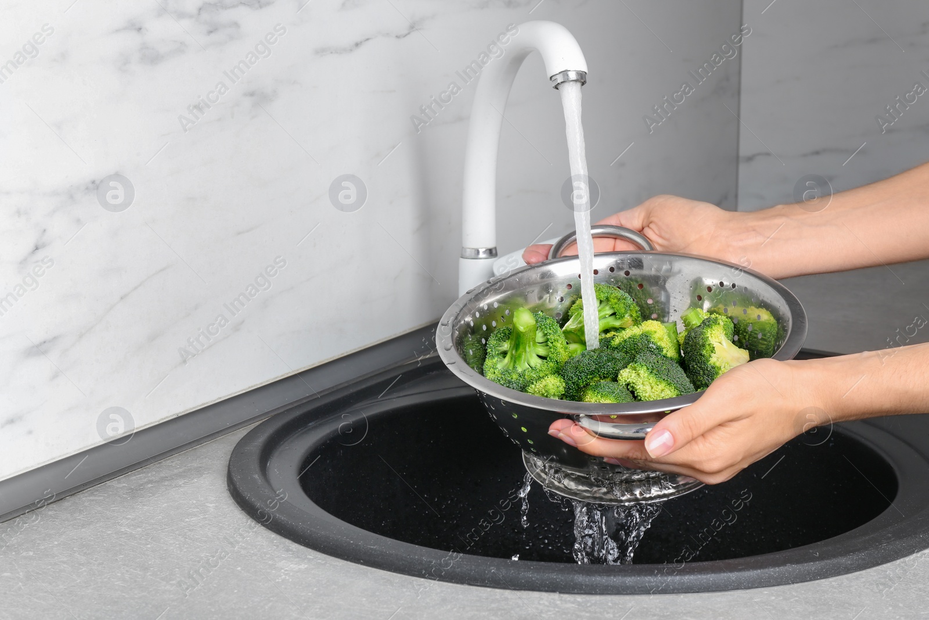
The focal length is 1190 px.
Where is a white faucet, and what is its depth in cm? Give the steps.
Position in the image: (488, 136)
Opposite edges: (458, 293), (543, 21)
Span in pixels = √((543 - 458)² + (293 - 21)²) = 285 px
Physical span ≈ 22.3 cm
Distance = focal length × physical span / span in pixels = 1190 × 22.3 / 285 = 93.1 cm
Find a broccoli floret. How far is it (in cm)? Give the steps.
Position in the image: (525, 350)
Opposite edges: (486, 376), (558, 327)
Span in pixels = √((558 - 486)² + (376 - 327)²) = 87 px
Physical span ≈ 6.2 cm
Distance = focal length × physical span / span in pixels = 1190 × 6.2 / 87 = 84.8 cm
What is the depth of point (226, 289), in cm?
93.7
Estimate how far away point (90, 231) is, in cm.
85.5
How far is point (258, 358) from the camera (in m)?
0.972
